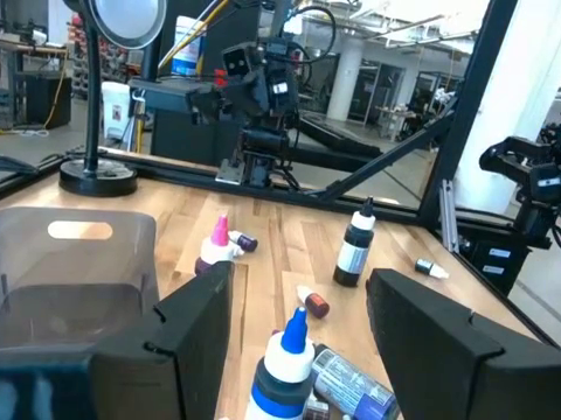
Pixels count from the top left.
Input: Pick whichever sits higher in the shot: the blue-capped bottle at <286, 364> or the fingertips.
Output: the fingertips
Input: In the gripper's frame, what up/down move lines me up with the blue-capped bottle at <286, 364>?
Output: down by 100mm
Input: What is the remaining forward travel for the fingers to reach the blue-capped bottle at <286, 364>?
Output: 77mm
